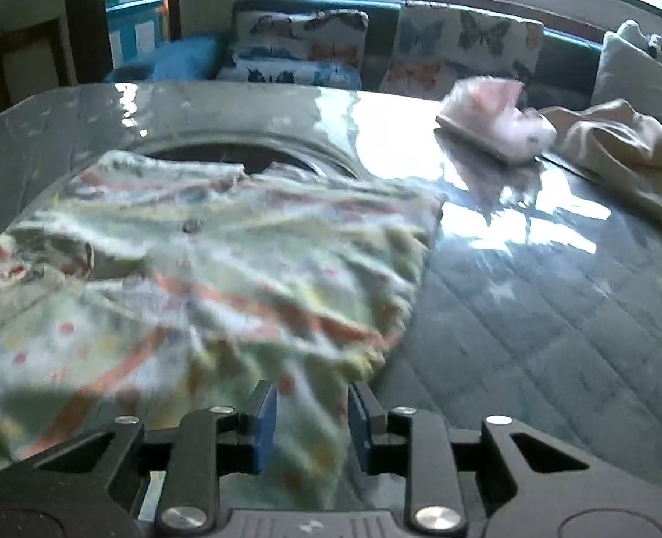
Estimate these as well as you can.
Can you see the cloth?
yes
